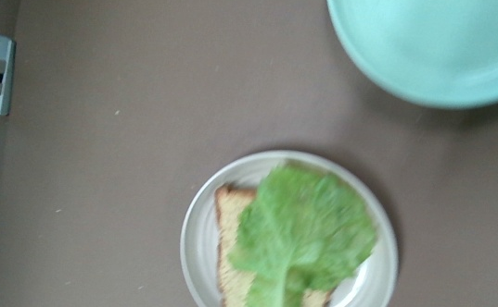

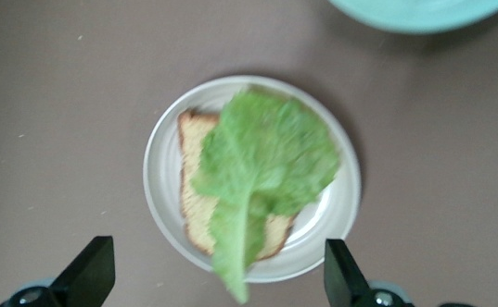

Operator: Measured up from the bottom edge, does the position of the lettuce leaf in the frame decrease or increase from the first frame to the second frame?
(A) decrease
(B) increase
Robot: B
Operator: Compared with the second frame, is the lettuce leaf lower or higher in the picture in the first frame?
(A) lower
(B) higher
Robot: A
